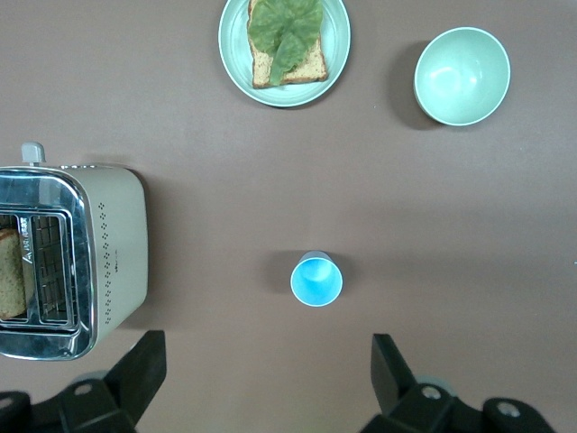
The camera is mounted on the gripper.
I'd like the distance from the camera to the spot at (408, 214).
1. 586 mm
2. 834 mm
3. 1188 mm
1

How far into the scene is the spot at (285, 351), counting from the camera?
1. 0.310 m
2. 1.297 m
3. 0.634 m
3

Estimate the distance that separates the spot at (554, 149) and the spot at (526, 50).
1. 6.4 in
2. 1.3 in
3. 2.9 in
1

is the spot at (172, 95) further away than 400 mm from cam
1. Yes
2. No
1

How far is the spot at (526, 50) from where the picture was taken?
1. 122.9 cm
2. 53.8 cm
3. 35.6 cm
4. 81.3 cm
2

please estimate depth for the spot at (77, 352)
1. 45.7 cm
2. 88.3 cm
1

